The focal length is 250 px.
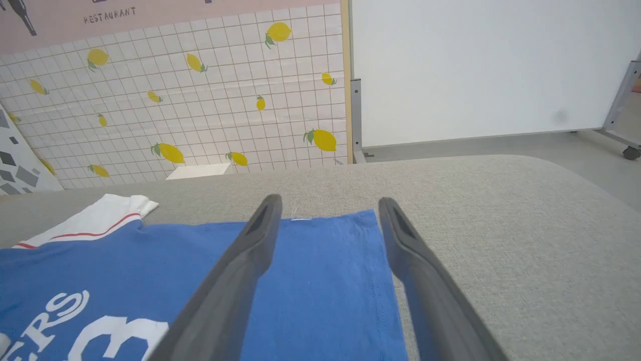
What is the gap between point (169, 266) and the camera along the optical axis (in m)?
0.241

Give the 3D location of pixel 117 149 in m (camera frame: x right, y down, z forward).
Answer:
(-0.742, -0.114, 0.886)

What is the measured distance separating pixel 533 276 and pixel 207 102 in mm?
865

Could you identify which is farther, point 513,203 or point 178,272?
point 513,203

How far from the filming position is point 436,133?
1.011 metres

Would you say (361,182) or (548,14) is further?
(548,14)

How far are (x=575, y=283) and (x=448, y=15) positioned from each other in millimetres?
892

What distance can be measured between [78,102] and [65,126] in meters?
0.127

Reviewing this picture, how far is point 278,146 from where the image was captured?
0.864 m

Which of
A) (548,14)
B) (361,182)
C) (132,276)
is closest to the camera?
(132,276)

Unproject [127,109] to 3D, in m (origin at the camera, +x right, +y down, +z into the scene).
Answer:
(-0.639, -0.239, 0.804)

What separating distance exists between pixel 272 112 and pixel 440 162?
1.870ft

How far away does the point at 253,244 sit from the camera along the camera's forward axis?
83 millimetres

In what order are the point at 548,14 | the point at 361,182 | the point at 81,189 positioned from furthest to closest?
the point at 548,14 > the point at 81,189 > the point at 361,182

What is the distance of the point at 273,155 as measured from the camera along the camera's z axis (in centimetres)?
88.5

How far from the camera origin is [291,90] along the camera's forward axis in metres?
0.761

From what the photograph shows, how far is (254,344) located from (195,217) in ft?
0.605

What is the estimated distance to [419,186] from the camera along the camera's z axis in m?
0.330

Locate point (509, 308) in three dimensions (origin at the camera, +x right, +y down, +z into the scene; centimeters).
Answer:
(14.9, 10.0, 18.7)

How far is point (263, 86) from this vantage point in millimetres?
757

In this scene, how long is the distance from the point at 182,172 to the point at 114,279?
72.1 cm

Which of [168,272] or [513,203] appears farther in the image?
[513,203]

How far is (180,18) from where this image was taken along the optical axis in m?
0.663
